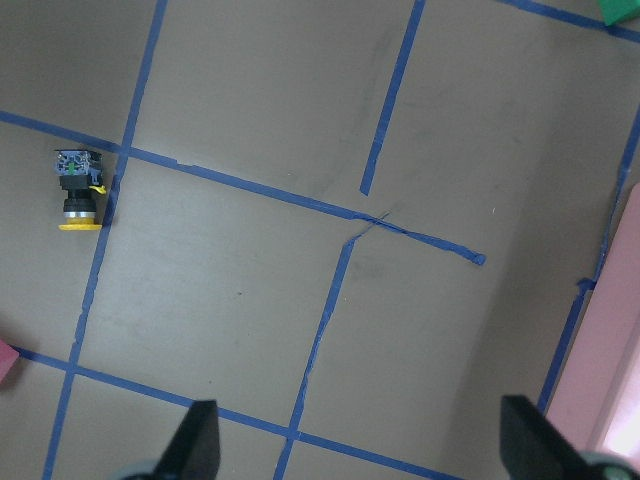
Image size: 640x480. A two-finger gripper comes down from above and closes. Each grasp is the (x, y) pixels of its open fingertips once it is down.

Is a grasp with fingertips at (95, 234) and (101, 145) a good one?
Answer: Yes

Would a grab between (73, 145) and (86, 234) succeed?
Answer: Yes

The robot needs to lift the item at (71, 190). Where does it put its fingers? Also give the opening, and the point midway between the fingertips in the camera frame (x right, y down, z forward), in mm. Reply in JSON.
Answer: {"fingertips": [[63, 191], [116, 187]], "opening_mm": 56, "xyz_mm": [-233, -52, 467]}

